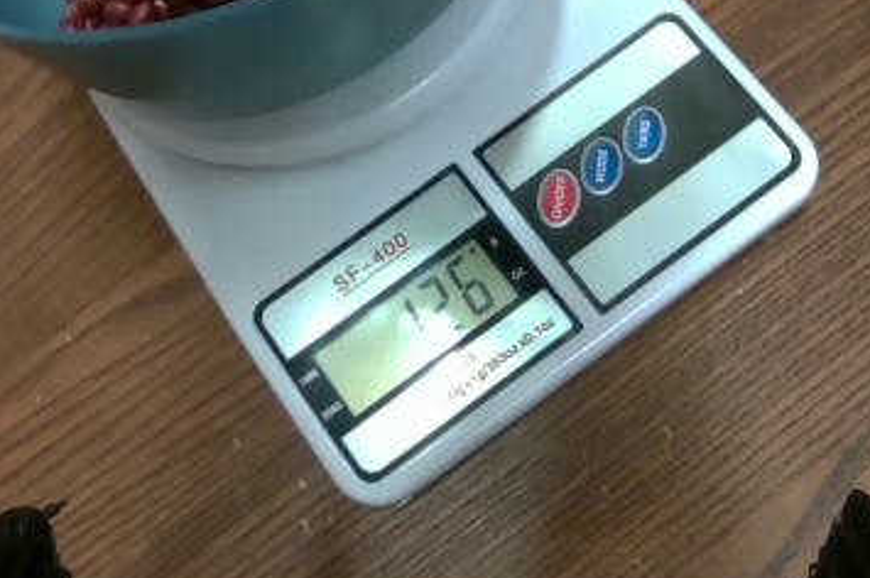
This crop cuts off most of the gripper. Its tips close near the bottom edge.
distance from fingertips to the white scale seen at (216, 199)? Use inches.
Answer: About 6.0 in straight-line.
